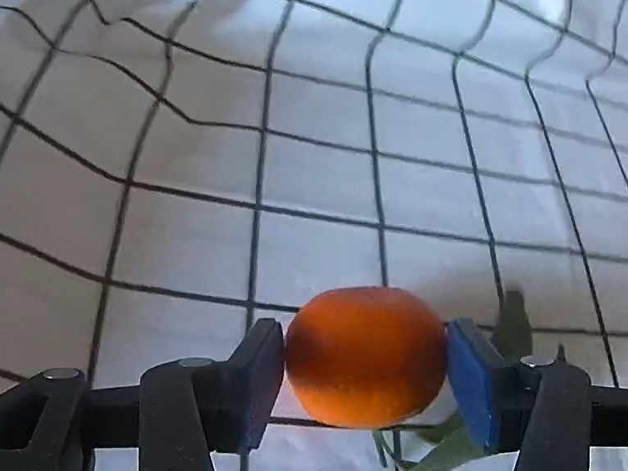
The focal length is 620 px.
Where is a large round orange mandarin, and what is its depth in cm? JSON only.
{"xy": [367, 351], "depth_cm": 13.3}
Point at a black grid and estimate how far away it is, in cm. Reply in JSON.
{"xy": [558, 115], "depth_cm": 32.6}
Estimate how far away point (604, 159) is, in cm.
31.4
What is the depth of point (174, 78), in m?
0.245
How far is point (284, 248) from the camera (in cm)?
22.3
